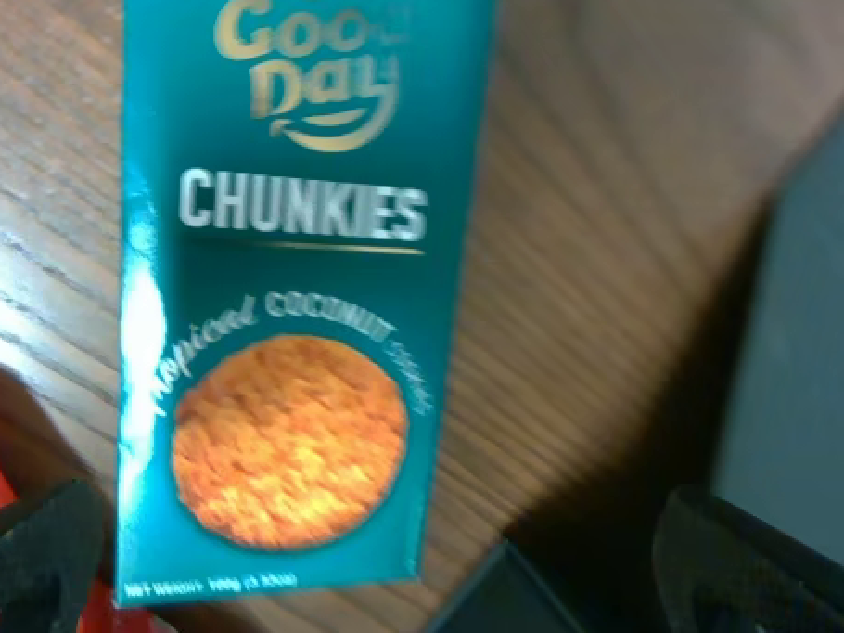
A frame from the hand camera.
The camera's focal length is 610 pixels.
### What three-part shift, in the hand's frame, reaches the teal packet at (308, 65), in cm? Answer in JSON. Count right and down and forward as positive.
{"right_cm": -1.3, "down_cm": -6.1, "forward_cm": 6.4}

